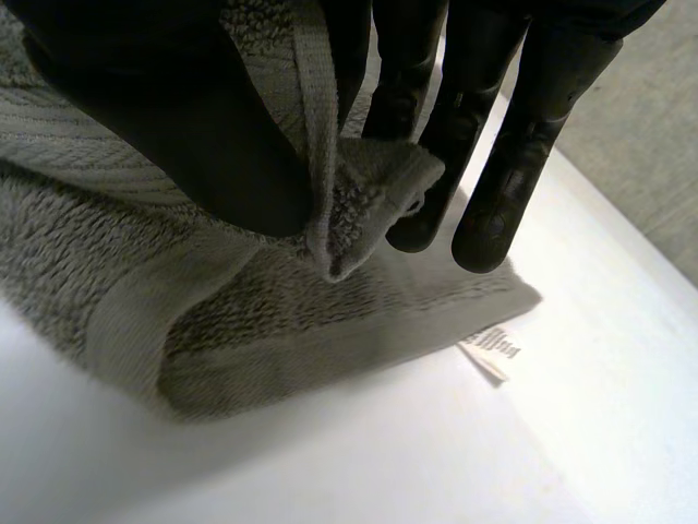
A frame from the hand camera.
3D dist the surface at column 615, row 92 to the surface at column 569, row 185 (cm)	16.5
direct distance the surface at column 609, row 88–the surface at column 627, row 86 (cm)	2.5
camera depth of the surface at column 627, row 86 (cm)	62.3
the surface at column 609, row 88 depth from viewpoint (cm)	64.1
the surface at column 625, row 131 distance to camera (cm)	62.7
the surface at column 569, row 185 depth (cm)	61.5
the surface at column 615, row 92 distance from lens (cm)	63.5
